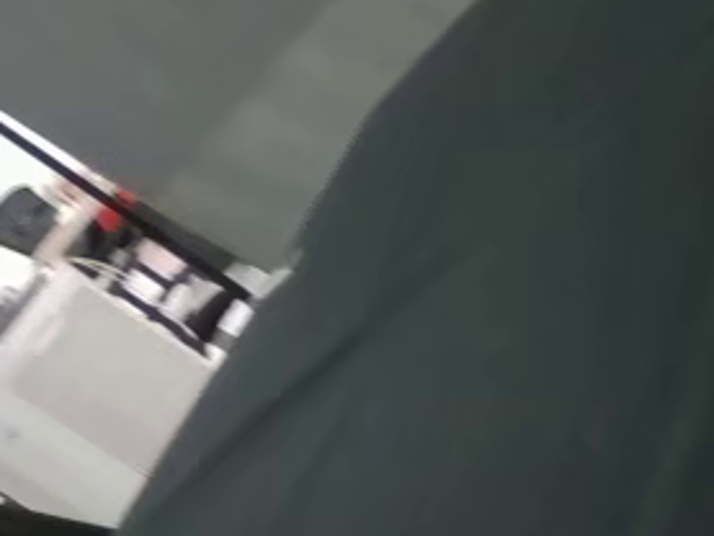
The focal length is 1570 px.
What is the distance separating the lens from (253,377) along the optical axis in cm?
72.5

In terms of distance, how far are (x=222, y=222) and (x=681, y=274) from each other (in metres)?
2.289

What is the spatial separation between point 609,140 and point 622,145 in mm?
15

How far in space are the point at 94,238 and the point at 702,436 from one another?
715.9 cm

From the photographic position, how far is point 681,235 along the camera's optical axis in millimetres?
364

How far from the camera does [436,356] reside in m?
0.480

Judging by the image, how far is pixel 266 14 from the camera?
2.241 meters

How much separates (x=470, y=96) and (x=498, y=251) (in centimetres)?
23.0

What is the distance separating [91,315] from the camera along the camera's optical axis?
290.1 centimetres

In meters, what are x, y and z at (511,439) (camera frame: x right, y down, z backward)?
(0.037, 0.041, -0.378)

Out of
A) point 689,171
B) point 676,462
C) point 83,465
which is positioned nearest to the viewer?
point 676,462

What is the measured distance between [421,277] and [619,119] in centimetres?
11.9

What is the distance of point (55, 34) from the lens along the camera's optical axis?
2389mm

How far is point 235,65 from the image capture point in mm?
2335

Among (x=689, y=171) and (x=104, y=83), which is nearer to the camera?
(x=689, y=171)

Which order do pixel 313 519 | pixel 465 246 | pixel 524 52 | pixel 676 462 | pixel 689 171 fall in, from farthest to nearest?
pixel 524 52 → pixel 465 246 → pixel 313 519 → pixel 689 171 → pixel 676 462

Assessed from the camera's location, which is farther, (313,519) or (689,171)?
(313,519)

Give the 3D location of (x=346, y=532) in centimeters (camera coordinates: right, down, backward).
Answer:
(-0.3, 7.4, -44.8)

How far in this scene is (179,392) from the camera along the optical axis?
2.938m

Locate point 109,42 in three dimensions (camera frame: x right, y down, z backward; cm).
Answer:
(-36.2, -33.4, -236.8)

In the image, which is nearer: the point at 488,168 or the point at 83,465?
the point at 488,168

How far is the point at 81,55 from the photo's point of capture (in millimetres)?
2408

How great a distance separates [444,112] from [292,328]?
0.126m
